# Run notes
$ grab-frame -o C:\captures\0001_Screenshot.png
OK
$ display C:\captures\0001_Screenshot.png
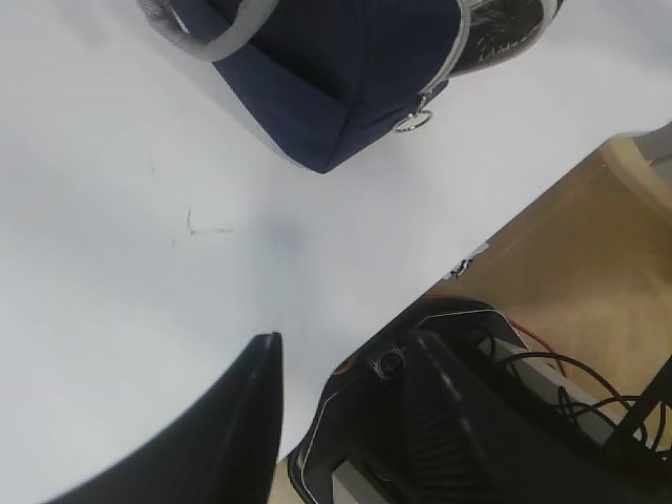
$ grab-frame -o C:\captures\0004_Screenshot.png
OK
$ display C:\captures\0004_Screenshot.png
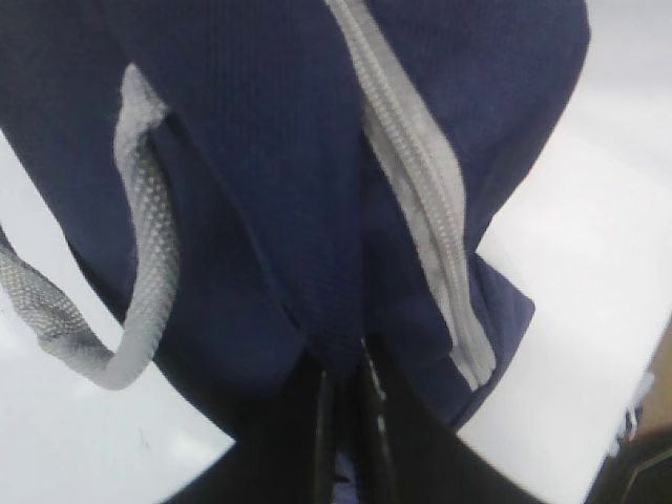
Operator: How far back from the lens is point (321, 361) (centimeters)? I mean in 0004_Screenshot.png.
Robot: 9.9 cm
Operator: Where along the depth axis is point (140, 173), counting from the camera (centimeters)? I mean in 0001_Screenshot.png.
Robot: 39.1 cm
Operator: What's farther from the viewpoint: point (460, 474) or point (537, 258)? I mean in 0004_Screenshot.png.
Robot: Point (537, 258)
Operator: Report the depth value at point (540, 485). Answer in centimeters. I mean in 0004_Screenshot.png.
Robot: 25.2 cm
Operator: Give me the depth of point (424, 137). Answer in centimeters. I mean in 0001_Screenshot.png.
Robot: 43.0 cm
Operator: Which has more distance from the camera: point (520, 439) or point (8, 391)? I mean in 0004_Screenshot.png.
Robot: Point (8, 391)
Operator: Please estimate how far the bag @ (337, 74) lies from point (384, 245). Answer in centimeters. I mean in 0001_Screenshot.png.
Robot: 18.1 cm
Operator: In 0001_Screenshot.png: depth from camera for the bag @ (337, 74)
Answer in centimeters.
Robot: 26.1 cm
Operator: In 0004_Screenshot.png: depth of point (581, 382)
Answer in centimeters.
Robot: 26.9 cm
